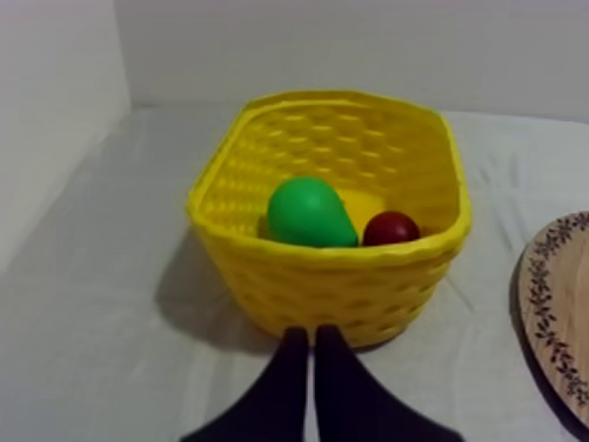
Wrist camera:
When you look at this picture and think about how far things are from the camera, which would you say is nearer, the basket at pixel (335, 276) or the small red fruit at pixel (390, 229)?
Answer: The basket is closer.
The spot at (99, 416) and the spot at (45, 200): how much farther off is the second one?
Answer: Estimated 8.1 inches.
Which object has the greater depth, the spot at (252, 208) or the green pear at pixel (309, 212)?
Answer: The spot at (252, 208) is further.
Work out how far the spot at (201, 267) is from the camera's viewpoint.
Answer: The camera is 15.2 inches from the spot at (201, 267).
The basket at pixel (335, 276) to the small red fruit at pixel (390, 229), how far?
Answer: Estimated: 4.0 inches.
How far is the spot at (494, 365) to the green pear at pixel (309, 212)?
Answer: Best guess: 6.9 inches.
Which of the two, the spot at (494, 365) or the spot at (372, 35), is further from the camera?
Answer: the spot at (372, 35)
